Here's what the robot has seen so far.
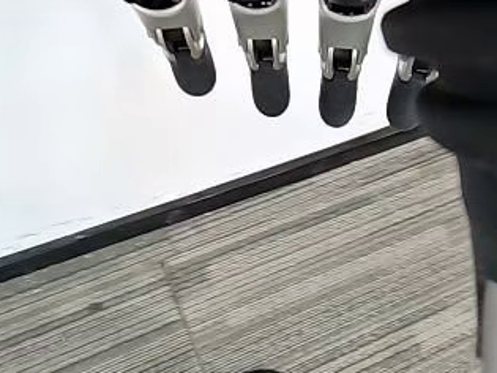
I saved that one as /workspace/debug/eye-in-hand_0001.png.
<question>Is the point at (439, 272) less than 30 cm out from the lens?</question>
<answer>No.</answer>
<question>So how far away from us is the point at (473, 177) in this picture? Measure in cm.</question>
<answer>7.8 cm.</answer>
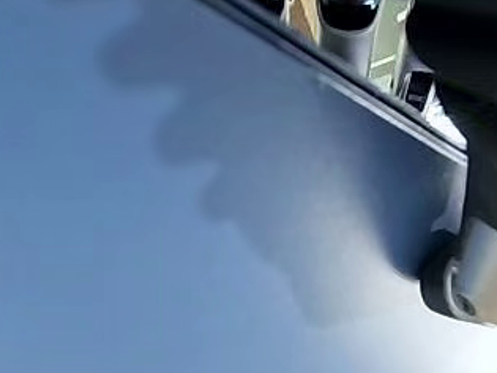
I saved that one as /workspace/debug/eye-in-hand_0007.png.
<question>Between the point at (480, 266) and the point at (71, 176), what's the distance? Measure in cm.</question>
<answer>7.0 cm.</answer>
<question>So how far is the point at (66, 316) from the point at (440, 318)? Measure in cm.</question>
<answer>9.0 cm.</answer>
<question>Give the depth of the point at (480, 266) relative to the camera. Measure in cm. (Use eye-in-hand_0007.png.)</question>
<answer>8.7 cm.</answer>
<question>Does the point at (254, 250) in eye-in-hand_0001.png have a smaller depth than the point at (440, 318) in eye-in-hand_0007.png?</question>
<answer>No.</answer>
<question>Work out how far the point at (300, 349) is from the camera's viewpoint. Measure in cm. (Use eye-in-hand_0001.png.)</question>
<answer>57.4 cm.</answer>
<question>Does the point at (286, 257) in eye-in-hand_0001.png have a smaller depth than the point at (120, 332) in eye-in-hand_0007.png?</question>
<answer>No.</answer>
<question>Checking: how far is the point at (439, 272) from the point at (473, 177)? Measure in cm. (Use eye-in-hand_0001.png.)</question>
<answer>58.8 cm.</answer>
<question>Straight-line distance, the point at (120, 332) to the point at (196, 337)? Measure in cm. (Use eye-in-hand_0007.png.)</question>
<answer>1.5 cm.</answer>
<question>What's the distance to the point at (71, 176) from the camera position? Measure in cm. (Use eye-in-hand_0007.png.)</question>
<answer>7.0 cm.</answer>
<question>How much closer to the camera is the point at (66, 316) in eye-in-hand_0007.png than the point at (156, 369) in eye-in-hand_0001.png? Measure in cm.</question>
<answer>47.6 cm.</answer>
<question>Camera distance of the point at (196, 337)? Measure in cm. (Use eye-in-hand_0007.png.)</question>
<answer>9.4 cm.</answer>
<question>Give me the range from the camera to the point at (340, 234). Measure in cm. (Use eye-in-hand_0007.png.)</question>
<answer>9.2 cm.</answer>
